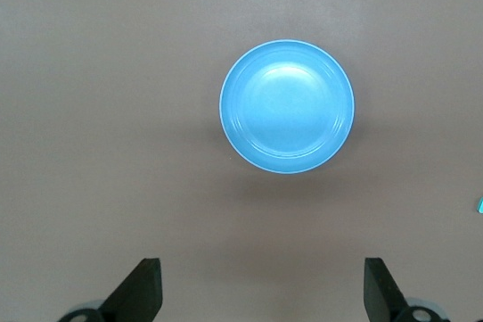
measured fingertip distance to the blue plate at (286, 106) ... 0.38 m
